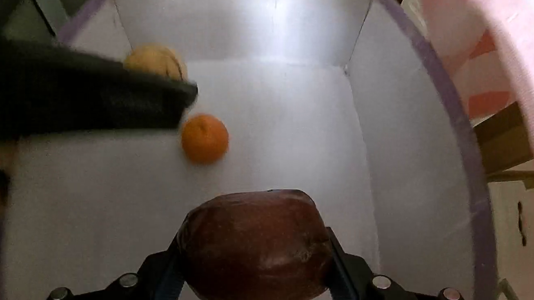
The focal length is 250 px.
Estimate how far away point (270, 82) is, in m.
0.234
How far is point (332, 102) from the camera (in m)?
0.229
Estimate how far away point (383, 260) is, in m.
0.171
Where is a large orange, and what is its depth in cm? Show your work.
Pixel: (204, 135)
Edge pixels: (204, 114), (204, 163)
Apparent size = 163 - 114 = 49 px
Physical size: about 3.7 cm
Distance from the camera = focal length * physical size / apparent size = 250 * 3.7 / 49 = 18.9 cm
